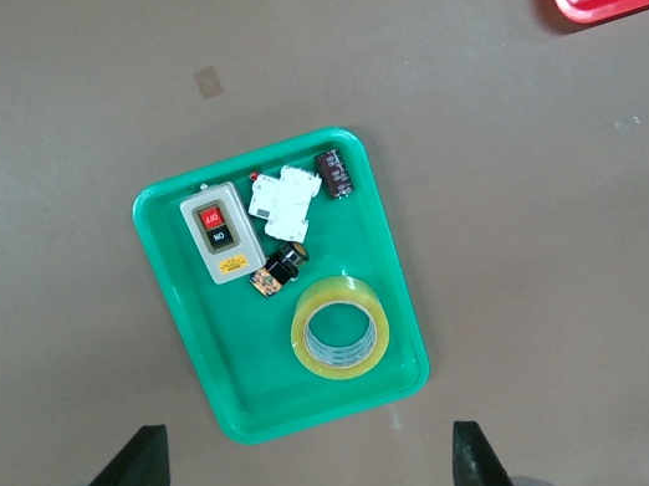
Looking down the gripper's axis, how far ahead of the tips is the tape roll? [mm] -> The forward distance from the fingertips along the gripper's axis to the tape roll is 387 mm.
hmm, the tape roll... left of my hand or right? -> The side of the gripper that the tape roll is on is the right.
